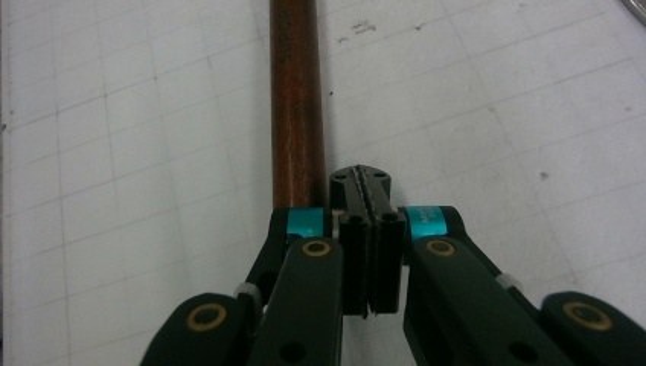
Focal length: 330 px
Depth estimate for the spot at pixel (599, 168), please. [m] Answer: Around 0.104 m
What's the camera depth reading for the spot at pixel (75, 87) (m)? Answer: Around 0.146 m
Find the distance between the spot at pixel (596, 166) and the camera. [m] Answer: Around 0.104 m
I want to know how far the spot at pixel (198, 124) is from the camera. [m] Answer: Around 0.131 m
